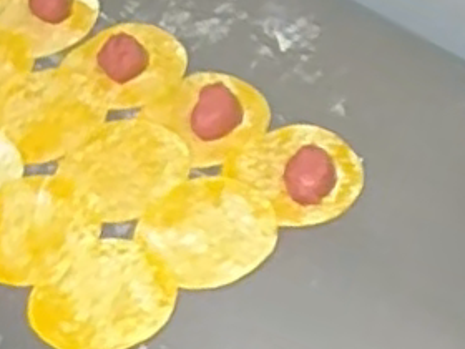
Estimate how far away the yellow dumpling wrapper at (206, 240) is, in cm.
66.8
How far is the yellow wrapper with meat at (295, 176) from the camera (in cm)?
68.4
